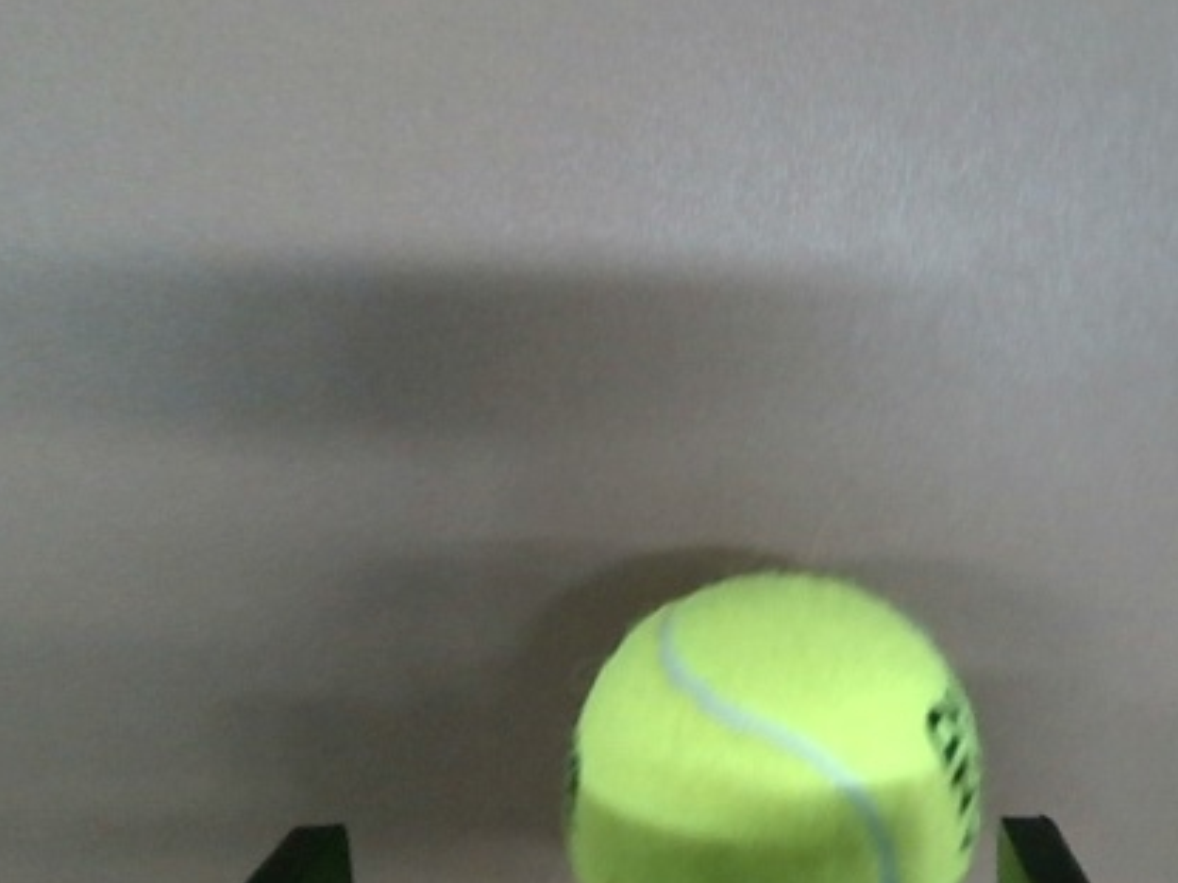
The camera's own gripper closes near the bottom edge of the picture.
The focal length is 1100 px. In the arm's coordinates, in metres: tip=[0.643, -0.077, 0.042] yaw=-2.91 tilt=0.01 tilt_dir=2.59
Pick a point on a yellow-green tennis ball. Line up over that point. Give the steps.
Yellow-green tennis ball: pixel (777, 751)
Going straight down, the gripper lands at: (676, 844)
Error right in the picture ~ 0.015 m
Error up in the picture ~ 0.018 m
Picture right, in the arm's axes = (cos(yaw), sin(yaw)) = (cos(-2.91), sin(-2.91)) = (-0.973, -0.230)
Picture up, in the arm's axes = (-sin(yaw), cos(yaw)) = (0.230, -0.973)
Move = error right * picture right + error up * picture up = 0.015 * (-0.973, -0.230) + 0.018 * (0.230, -0.973) = (-0.010, -0.021) m
Goal = tip + move = (0.643, -0.077) + (-0.010, -0.021) = (0.633, -0.098) m
Length of the move = sqrt((-0.010)**2 + (-0.021)**2) = 0.023 m
Lined up already (within 0.02 m)? 0.023 >= 0.02, so no
